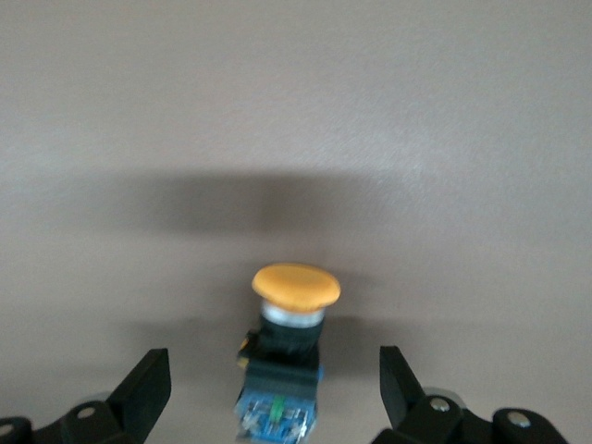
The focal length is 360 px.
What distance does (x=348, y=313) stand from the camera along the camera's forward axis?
18.3 centimetres

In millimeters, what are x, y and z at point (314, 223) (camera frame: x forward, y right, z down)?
(177, 8, 0)

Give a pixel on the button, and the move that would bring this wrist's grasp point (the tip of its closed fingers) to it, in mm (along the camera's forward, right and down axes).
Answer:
[294, 355], offset (2, 9, 1)

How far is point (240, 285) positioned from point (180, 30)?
0.416 feet

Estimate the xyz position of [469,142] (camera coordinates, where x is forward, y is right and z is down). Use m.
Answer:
(0.169, 0.081, -0.038)

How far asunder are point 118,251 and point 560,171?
0.722 ft

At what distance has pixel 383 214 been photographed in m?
0.175

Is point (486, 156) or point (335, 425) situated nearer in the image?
point (486, 156)

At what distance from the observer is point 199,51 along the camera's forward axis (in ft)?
0.553

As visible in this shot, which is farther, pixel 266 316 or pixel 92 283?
pixel 92 283

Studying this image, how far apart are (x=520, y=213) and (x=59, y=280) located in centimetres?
23.5

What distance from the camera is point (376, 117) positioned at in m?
0.169

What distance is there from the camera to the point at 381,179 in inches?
6.79

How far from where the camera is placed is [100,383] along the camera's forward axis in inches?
7.56

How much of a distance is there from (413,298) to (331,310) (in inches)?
1.63

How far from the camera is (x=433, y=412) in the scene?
100mm

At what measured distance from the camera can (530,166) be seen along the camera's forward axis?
169mm

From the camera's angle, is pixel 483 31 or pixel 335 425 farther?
pixel 335 425
